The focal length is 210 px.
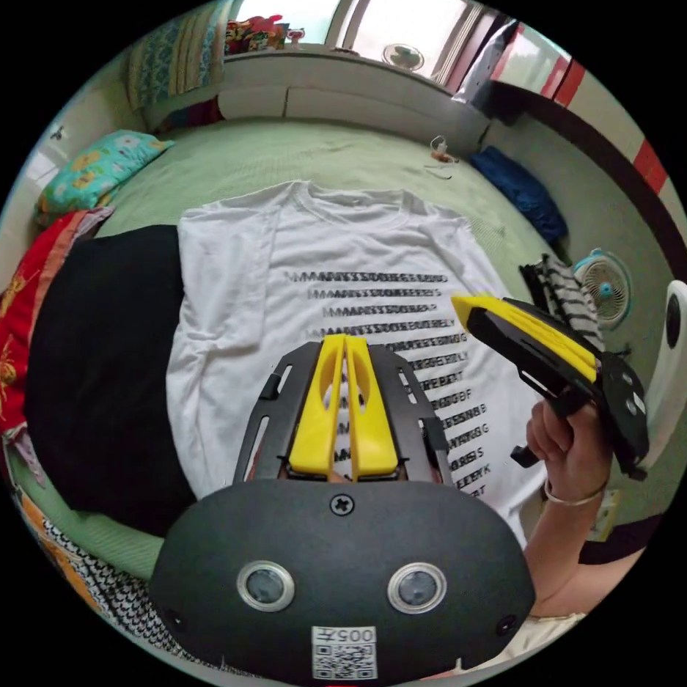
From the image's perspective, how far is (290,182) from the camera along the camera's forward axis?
362 millimetres

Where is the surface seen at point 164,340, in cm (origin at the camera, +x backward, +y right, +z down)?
(-20.3, -22.7, -0.5)

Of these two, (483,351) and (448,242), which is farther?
(448,242)

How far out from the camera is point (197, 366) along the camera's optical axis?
0.21 meters

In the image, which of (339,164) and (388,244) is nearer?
(388,244)

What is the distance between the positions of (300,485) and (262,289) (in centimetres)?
28.1

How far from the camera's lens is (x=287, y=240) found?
12.81 inches

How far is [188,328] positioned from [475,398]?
0.45 m

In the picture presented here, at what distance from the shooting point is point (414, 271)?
14.62 inches

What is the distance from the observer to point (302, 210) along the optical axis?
0.36 meters

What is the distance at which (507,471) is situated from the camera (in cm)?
25.5

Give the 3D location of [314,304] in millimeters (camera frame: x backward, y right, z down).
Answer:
(-300, -42, -57)

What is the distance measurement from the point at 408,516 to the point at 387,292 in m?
0.33

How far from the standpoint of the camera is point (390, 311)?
0.33 m

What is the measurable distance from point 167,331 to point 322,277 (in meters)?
0.24

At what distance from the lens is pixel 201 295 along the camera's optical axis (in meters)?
0.24

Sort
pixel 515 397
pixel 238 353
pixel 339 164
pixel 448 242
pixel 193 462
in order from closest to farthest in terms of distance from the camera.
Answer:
pixel 193 462
pixel 238 353
pixel 515 397
pixel 448 242
pixel 339 164

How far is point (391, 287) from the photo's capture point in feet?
1.13

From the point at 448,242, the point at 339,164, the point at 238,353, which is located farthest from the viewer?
the point at 339,164

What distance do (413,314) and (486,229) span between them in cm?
53.7

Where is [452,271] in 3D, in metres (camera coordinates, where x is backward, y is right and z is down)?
(-0.395, 0.236, -0.157)

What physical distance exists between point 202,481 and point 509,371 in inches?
21.30

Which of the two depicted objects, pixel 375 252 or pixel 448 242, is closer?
pixel 375 252
